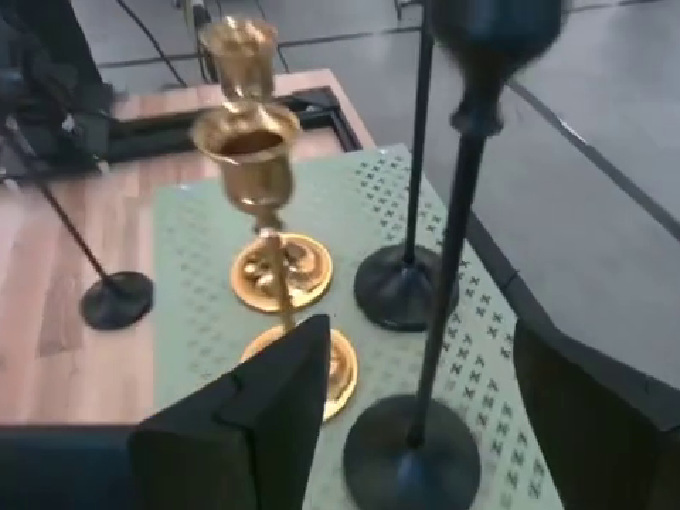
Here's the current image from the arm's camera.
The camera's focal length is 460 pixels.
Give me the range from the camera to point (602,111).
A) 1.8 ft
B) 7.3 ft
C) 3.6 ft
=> B
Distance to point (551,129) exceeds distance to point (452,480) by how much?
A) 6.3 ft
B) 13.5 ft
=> A
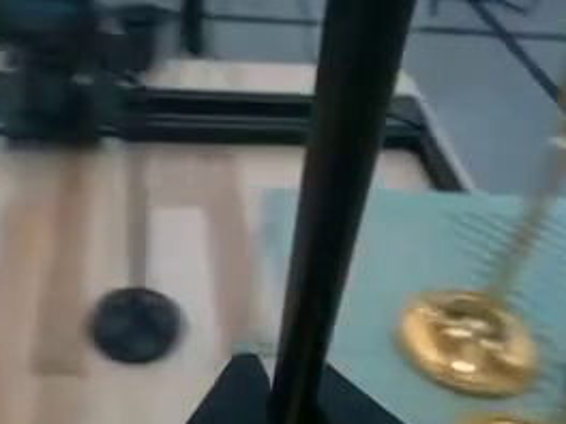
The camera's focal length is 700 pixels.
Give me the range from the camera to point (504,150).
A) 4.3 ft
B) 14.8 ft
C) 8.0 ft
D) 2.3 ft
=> C
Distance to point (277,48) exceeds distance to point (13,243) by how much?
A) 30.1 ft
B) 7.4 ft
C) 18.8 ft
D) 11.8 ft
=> B
